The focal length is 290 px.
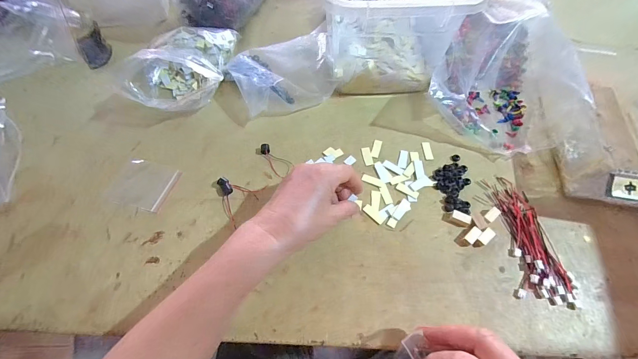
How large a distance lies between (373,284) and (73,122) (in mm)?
471

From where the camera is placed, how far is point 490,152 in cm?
39.1

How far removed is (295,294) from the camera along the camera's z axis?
305mm

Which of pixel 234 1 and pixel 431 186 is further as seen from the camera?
pixel 234 1

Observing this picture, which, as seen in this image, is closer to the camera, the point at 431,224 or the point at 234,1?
the point at 431,224

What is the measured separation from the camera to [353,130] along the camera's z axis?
415 millimetres

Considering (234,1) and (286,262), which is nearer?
(286,262)

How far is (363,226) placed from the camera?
0.342 meters

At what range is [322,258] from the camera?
0.322 metres

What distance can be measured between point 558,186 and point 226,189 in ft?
1.369

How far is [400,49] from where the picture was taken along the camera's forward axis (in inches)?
18.71

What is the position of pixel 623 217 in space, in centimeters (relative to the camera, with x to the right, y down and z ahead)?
(36.5, 4.6, 35.1)

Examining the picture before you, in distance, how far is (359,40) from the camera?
47.1 centimetres

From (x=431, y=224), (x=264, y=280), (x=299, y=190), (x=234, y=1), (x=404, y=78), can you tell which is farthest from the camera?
(x=234, y=1)

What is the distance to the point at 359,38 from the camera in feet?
1.557

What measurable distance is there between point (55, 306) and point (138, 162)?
0.181 m

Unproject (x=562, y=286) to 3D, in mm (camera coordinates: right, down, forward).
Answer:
(256, 112, 307)

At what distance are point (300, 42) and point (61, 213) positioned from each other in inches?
15.23

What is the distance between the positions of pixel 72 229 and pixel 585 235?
0.598 metres

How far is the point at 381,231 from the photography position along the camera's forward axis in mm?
340

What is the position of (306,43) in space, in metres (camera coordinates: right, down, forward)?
(-0.019, -0.204, 0.437)

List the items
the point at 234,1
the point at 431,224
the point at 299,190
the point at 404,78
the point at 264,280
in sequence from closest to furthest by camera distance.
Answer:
1. the point at 299,190
2. the point at 264,280
3. the point at 431,224
4. the point at 404,78
5. the point at 234,1

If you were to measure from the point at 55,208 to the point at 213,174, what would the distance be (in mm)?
192
